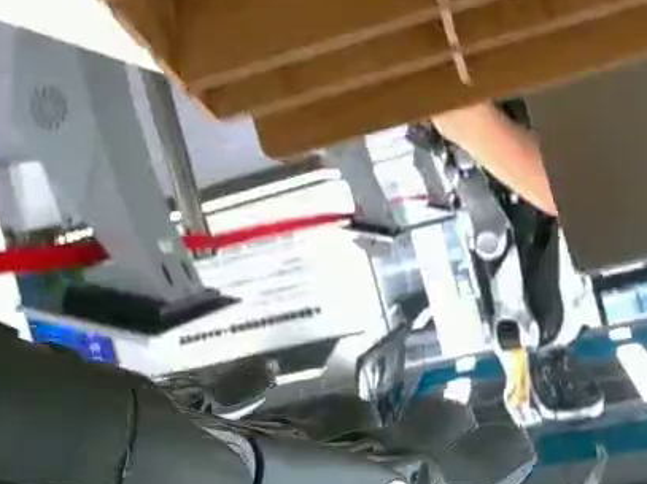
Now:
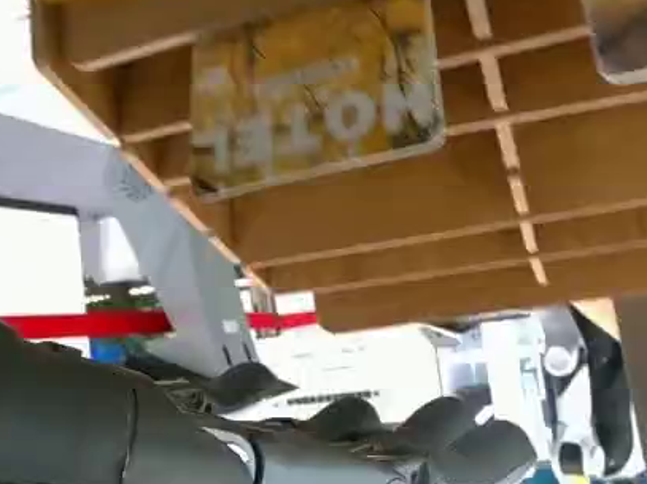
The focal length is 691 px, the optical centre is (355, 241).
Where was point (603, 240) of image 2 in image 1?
[515, 25]
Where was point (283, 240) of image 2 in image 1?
[221, 51]
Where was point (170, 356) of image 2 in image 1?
[109, 281]
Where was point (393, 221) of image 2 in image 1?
[324, 22]
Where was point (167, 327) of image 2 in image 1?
[102, 256]
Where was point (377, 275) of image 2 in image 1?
[314, 85]
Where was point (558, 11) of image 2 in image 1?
out of view
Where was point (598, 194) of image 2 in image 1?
out of view
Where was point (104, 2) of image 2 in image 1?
out of view
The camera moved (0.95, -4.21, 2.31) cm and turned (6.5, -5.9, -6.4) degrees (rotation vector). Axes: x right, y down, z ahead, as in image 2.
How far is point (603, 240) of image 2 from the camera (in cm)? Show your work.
Match in image 1: (515, 25)
Lens distortion: small
With the camera's turn undone = (515, 25) rotated by (-6.5, 5.9, 6.4) degrees = (606, 126)
Disparity in y = 126 - 240 = -114 px
Pixels from centre = 126 - 241 = -115 px
Depth = (focal length × move down - pixels from centre × move ahead) / disparity = (691 × (-4.21) - (-115) × 2.31) / (-114) = (-2909.11 - (-265.65)) / (-114) = -2643.46 / (-114) = 23.2 cm
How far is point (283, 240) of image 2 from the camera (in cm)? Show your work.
Match in image 1: (221, 51)
Lens distortion: small
With the camera's turn undone = (221, 51) rotated by (-6.5, 5.9, 6.4) degrees = (313, 126)
Disparity in y = 126 - 240 = -114 px
Pixels from centre = 126 - 241 = -115 px
Depth = (focal length × move down - pixels from centre × move ahead) / disparity = (691 × (-4.21) - (-115) × 2.31) / (-114) = (-2909.11 - (-265.65)) / (-114) = -2643.46 / (-114) = 23.2 cm
